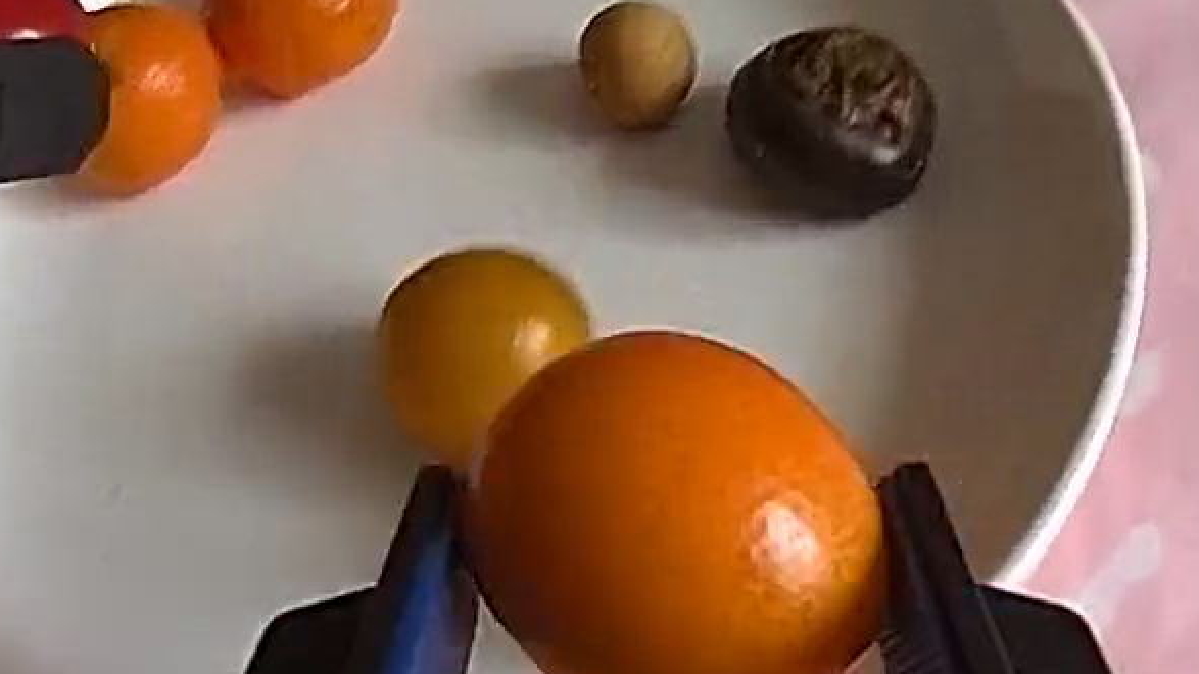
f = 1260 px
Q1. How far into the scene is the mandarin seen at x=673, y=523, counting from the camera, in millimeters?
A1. ~102 millimeters

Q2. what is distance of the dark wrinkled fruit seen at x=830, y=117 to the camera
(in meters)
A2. ~0.229 meters

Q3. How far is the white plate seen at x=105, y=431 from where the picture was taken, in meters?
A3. ~0.222 meters

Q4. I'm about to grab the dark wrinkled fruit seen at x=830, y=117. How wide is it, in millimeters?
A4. ~39 millimeters

